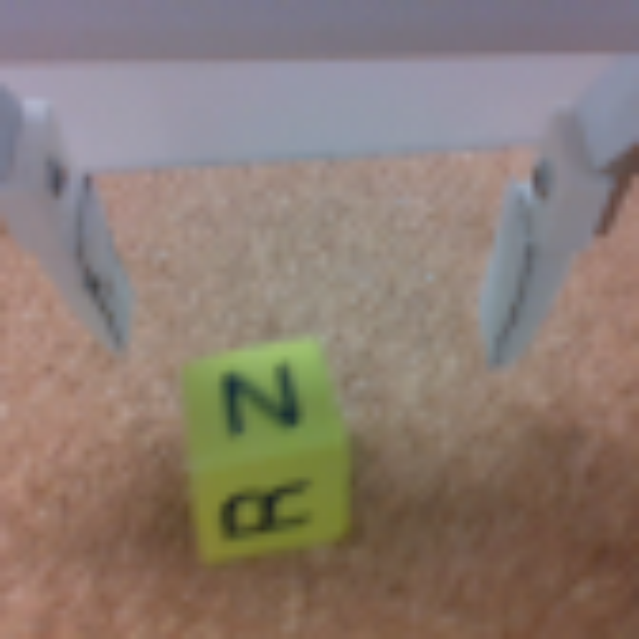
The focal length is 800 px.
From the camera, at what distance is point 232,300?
25.9cm

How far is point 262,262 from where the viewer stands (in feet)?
0.898

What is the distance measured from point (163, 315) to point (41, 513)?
0.075m

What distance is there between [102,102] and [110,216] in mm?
59

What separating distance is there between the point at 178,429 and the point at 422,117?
0.178 metres

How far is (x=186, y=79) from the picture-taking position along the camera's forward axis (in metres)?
0.321

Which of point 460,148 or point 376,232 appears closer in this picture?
point 376,232

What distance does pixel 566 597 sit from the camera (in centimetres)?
18.2

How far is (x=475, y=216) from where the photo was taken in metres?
0.291

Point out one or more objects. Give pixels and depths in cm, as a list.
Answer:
- yellow-green lettered block (270, 452): 17.0 cm

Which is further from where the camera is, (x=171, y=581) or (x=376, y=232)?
(x=376, y=232)

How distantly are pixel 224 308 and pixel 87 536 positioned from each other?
8.6 centimetres

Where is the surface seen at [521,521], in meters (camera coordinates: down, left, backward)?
(0.049, -0.048, -0.198)

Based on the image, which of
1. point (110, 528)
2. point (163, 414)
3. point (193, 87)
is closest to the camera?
point (110, 528)

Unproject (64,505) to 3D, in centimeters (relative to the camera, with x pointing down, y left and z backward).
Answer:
(4.7, 6.6, -20.3)

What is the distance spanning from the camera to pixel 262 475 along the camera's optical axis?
173 mm

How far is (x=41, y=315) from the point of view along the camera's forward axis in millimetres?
253

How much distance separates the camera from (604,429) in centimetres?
21.9
